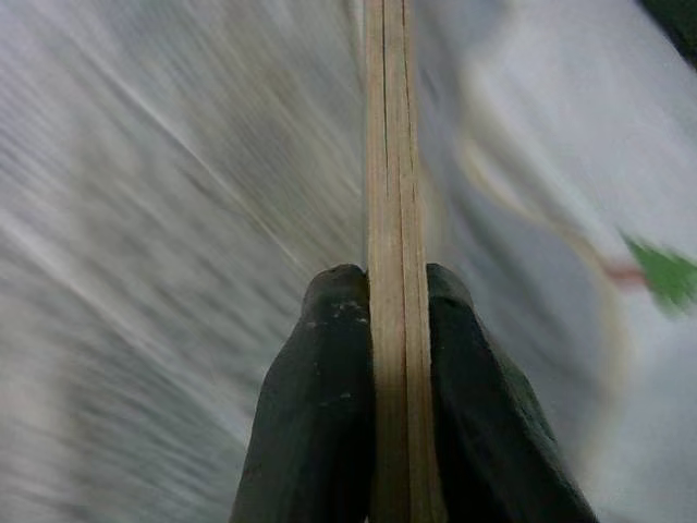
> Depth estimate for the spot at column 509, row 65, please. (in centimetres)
26.1 centimeters
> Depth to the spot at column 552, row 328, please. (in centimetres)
22.1 centimeters
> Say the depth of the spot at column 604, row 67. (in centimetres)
25.4 centimeters
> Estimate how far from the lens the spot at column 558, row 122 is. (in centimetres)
23.9 centimeters
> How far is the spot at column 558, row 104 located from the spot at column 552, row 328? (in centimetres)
12.4 centimeters
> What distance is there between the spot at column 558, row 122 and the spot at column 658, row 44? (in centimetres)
10.0 centimeters
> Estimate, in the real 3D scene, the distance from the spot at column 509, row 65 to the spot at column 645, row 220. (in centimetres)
11.9 centimeters
